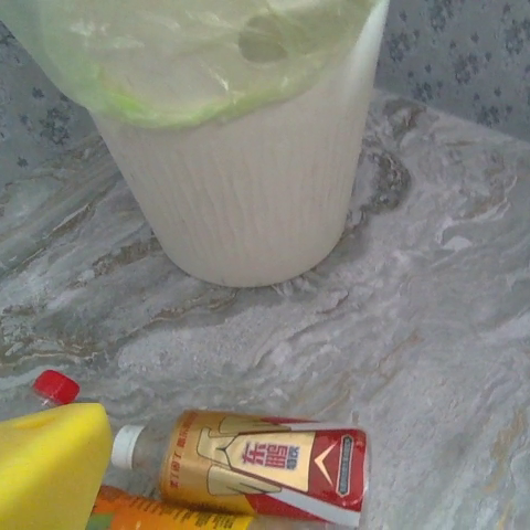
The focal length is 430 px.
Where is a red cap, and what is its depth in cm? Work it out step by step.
Position in the image: (55, 387)
Endpoints: (36, 377), (77, 397)
Apparent span = sqrt((77 - 36)^2 + (397 - 377)^2) = 46 px
Real span: about 3.4 cm
Distance = focal length * real span / apparent span = 430 * 3.4 / 46 = 31.8 cm
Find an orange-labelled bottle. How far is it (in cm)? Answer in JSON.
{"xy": [160, 513], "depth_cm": 27.9}
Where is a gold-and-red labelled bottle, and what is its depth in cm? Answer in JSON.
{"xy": [260, 465], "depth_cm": 28.4}
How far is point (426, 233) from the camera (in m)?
0.497
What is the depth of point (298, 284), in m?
0.451
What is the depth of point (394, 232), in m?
0.497
